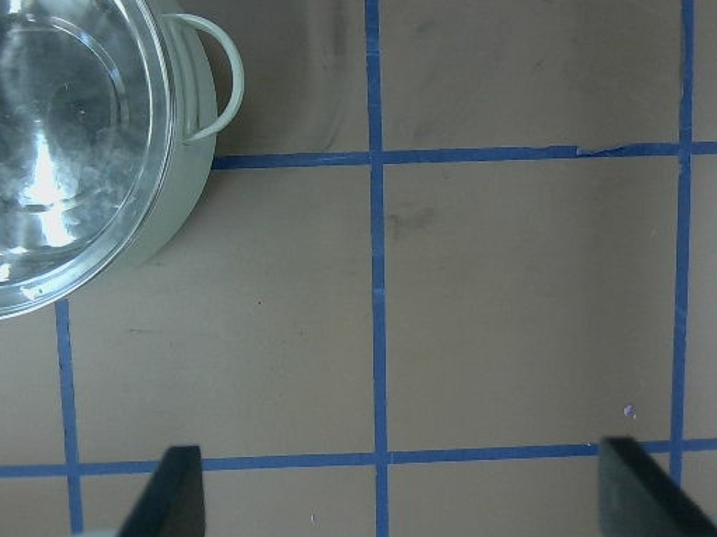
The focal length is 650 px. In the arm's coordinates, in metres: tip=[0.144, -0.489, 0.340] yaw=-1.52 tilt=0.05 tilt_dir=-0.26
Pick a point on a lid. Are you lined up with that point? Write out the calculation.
Lid: at (32, 110)
Where the gripper would land: (358, 269)
Gap right in the picture: about -0.181 m
Gap up in the picture: about 0.110 m
Picture right, in the arm's axes = (cos(yaw), sin(yaw)) = (cos(-1.52), sin(-1.52)) = (0.051, -0.999)
Picture up, in the arm's axes = (-sin(yaw), cos(yaw)) = (0.999, 0.051)
Move = gap right * picture right + gap up * picture up = -0.181 * (0.051, -0.999) + 0.110 * (0.999, 0.051) = (0.101, 0.186) m
Target = tip + move = (0.144, -0.489) + (0.101, 0.186) = (0.245, -0.303) m
Distance to move = sqrt(0.101^2 + 0.186^2) = 0.212 m
Lined up (within 0.02 m)? 0.212 >= 0.02, so no
